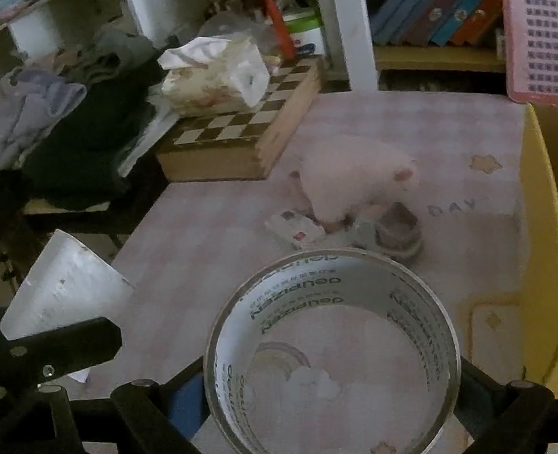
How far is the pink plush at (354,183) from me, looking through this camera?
The pink plush at (354,183) appears at a camera distance of 373 mm.
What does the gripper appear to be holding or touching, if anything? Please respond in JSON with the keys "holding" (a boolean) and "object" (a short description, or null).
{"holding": true, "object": "roll of tape with printed lettering on its inner core"}
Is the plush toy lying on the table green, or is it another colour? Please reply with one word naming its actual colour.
Pink
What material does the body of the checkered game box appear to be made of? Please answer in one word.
Wood
